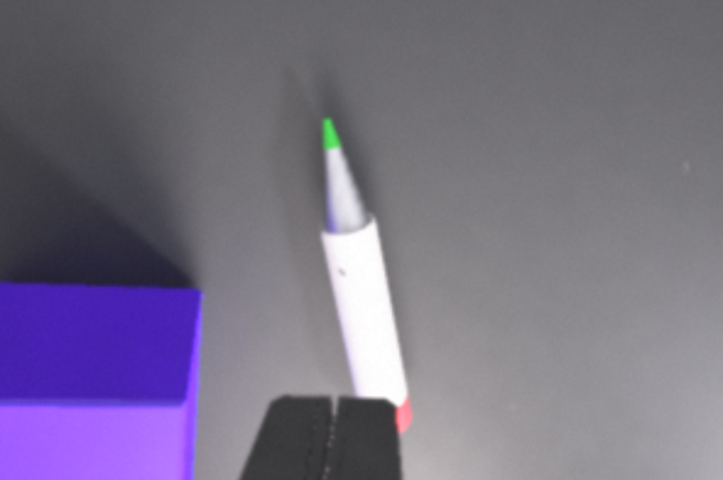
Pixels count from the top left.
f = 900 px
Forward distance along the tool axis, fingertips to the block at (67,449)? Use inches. roughly 1.4 inches
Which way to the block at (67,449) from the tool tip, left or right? left
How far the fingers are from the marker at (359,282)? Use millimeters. roughly 97 millimeters
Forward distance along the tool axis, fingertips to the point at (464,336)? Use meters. roughly 0.095 meters
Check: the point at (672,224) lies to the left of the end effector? no
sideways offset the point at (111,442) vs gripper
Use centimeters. 5.5 centimeters to the left
